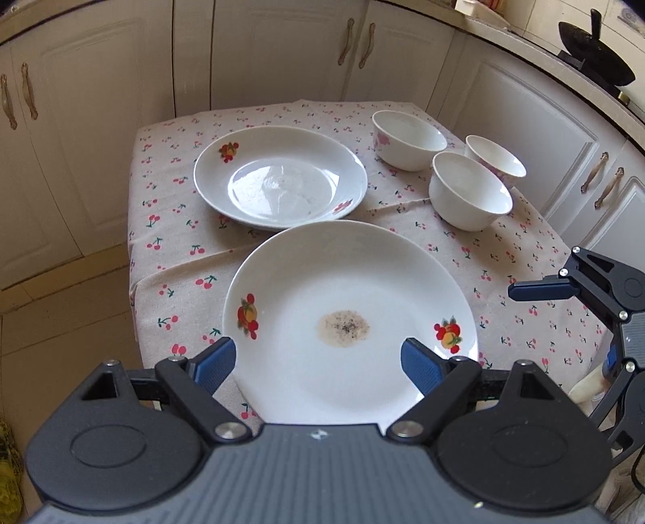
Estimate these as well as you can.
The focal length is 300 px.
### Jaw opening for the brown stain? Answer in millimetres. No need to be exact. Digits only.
36

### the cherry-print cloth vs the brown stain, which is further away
cherry-print cloth

